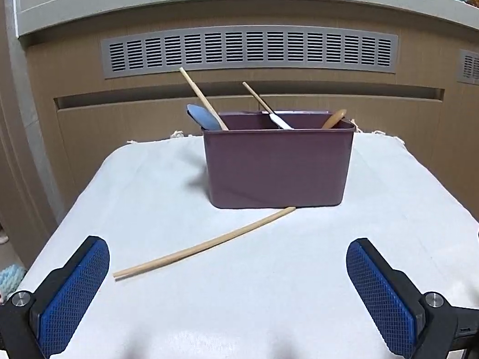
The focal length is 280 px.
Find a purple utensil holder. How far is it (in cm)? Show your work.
Location: (277, 165)
Endpoints: (205, 156), (349, 164)
Span in the image = √((349 − 205)² + (164 − 156)²) = 144 px
Actual span ≈ 17.8 cm
Distance from the camera = focal length × actual span / span in the image = 280 × 17.8 / 144 = 34.6 cm
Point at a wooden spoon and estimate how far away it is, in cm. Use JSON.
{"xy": [335, 118], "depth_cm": 35.1}
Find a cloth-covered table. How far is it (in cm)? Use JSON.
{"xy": [271, 302], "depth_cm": 22.5}
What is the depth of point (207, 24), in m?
0.463
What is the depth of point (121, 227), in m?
0.327
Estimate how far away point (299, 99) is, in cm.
52.0
